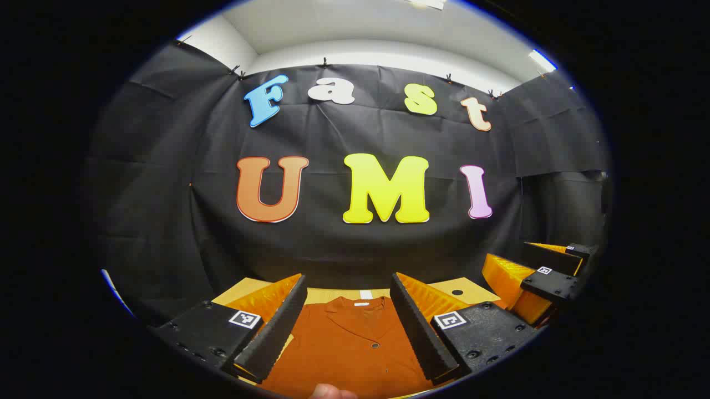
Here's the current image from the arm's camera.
How far away does the table @ (468, 288) sit from the point where this was shot? Give it in cm.
57.5 centimeters
How far off is pixel (265, 127) from pixel (338, 219)? Give it in cm.
57.6 centimeters
How far is pixel (280, 93) from the table @ (468, 288)? Give it in cm.
139.0 centimeters
Can you tell how far pixel (280, 93) is from the camera? Give it in cm.
69.2 centimeters
Say the depth of pixel (299, 72). Give it in cm.
71.2 centimeters
i need the depth for pixel (396, 263)
Give it in cm.
67.1 centimeters
